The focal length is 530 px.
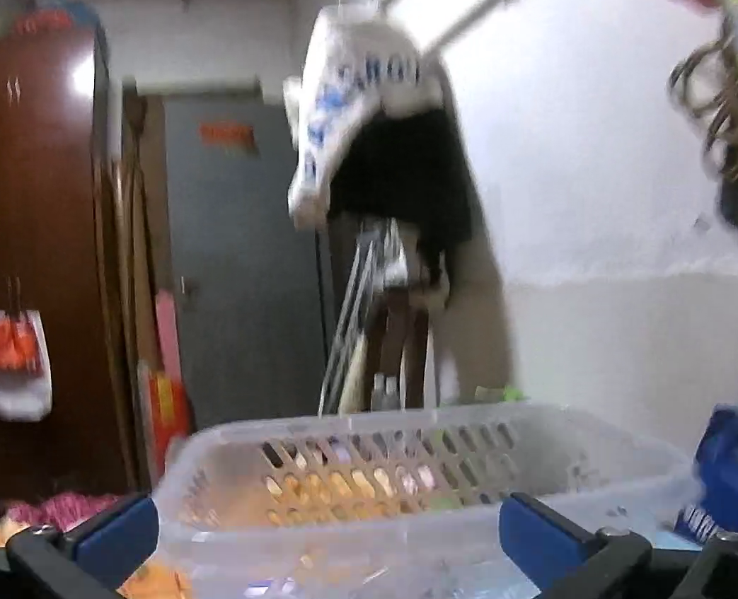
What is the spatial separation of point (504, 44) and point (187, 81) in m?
2.115

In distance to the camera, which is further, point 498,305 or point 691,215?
point 498,305

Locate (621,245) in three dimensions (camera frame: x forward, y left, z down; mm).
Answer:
(899, -469, -112)

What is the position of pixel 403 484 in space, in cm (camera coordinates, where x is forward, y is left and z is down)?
(36.7, -2.7, 13.4)

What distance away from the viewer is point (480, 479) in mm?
372

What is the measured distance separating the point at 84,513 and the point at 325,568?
1034mm

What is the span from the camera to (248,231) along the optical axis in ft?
8.545

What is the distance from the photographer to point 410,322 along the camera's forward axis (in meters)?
1.644

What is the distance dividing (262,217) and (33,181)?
1.153 meters

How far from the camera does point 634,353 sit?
881 millimetres

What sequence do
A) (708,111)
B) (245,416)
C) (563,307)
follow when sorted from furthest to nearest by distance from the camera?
1. (245,416)
2. (563,307)
3. (708,111)

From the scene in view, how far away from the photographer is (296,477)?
358 mm

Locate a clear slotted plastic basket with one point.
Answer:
[420,463]

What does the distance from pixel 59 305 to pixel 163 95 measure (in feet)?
4.167

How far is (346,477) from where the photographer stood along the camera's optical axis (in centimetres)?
36.4

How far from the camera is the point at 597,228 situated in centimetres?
95.5

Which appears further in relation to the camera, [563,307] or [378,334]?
[378,334]

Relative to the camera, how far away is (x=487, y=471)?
1.225 ft
